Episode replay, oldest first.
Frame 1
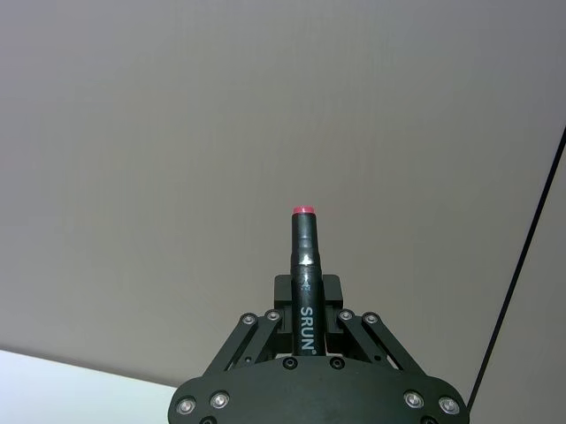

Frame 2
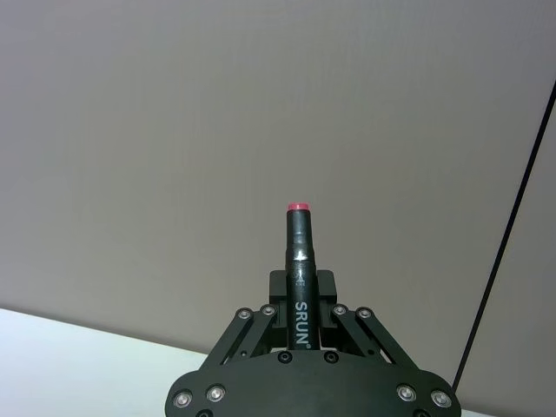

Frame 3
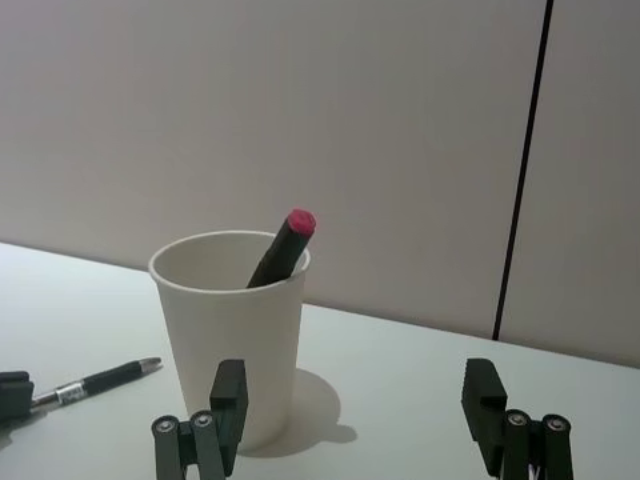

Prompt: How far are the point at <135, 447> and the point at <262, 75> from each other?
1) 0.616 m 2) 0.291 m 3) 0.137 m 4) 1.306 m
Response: 2

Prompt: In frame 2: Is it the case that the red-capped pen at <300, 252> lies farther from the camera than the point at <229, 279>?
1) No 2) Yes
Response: 1

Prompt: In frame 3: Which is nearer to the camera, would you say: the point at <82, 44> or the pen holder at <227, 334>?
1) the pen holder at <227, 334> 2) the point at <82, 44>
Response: 1

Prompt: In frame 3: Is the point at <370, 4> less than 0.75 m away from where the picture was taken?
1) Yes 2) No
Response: 1

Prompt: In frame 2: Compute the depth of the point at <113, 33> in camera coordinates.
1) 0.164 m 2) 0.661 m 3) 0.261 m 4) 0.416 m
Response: 3

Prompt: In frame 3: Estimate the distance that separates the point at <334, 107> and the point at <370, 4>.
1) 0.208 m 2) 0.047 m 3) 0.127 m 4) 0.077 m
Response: 4

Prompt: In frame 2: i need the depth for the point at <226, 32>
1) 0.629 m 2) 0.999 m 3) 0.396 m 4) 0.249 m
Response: 4

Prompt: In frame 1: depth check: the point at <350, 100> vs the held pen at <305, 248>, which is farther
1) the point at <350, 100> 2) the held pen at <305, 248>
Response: 1

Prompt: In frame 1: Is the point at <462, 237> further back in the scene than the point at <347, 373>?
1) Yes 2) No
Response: 1

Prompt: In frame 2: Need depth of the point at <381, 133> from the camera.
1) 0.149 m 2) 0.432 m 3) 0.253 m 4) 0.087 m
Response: 3

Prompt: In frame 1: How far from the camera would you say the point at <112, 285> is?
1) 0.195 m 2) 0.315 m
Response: 2

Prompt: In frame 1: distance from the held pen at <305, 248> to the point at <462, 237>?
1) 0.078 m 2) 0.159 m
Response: 2

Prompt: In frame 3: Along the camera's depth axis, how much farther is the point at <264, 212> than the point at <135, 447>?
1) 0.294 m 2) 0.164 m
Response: 2

